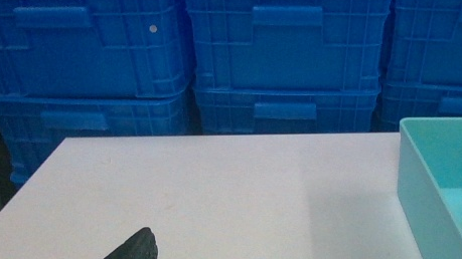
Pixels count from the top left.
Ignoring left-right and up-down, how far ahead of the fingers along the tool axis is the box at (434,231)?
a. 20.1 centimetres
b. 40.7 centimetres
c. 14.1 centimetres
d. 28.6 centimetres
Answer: a
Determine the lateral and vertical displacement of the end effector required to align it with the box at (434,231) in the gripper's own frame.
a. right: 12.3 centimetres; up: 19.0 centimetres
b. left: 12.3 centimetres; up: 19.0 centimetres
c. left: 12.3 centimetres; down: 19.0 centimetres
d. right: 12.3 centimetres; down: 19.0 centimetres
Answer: d
